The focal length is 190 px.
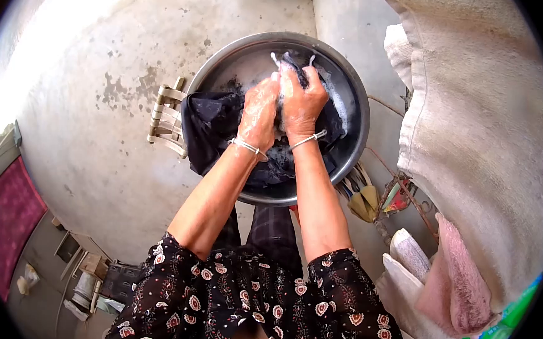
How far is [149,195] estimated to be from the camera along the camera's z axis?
1.278 metres

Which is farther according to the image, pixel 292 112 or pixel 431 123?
pixel 292 112

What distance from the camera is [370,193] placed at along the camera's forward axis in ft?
1.317

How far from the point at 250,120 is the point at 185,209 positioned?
0.500 ft

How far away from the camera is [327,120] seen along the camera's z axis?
37.7 centimetres

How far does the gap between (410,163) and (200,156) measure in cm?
32.5

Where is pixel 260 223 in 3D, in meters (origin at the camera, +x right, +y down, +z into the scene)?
(-0.036, 0.176, 0.617)

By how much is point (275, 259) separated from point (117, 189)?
142.8 cm

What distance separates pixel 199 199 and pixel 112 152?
1281 millimetres

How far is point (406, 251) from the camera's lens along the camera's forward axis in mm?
201

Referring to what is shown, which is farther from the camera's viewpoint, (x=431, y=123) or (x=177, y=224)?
(x=177, y=224)

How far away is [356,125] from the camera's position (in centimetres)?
37.6

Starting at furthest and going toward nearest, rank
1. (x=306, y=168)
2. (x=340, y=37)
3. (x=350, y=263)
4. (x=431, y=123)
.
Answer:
1. (x=340, y=37)
2. (x=306, y=168)
3. (x=350, y=263)
4. (x=431, y=123)

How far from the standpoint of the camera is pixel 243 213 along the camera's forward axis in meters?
1.356

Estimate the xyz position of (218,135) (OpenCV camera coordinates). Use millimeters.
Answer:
(-99, -63, 349)

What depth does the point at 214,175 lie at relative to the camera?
25.5 centimetres

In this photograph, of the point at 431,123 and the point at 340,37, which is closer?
the point at 431,123

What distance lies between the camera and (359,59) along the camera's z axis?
1.520ft

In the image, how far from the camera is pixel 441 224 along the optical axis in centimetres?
13.1

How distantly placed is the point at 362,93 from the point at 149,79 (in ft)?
3.305

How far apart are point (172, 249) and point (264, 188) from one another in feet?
0.898

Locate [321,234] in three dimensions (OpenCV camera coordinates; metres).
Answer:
(0.078, 0.103, 0.285)

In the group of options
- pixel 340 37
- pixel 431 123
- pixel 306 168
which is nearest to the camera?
pixel 431 123
